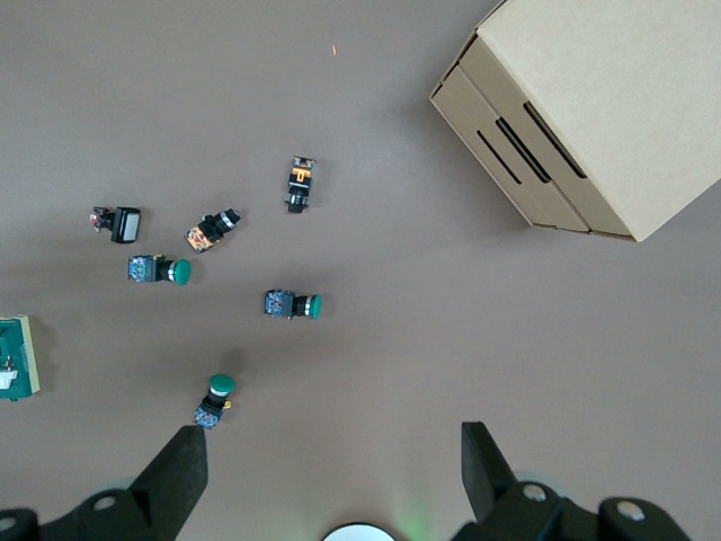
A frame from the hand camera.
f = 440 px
- depth from camera for the spot at pixel 625,136
- The camera sees the spot at pixel 625,136 at a depth of 15.0 inches.
- Could you work out the distance between the load switch at 16,358 and the spot at pixel 366,436?
- Measured in 3D, the distance from the load switch at 16,358 to the spot at pixel 366,436 is 21.2 inches.
- Checking: how far is the load switch at 16,358 from my camera right now?
- The picture puts the load switch at 16,358 at a depth of 25.1 inches.
- Depth to the spot at pixel 366,436, please.
- As far as I can tell, the spot at pixel 366,436 is 27.5 inches from the camera.
- is the camera less than 52 inches away from the spot at pixel 10,184
- yes
- What's the distance to the spot at pixel 263,106 from the camera position?
- Along the camera's viewing axis, the spot at pixel 263,106 is 24.2 inches out.
- Is the spot at pixel 59,54 nearer than 10 inches to the camera or not?
- no
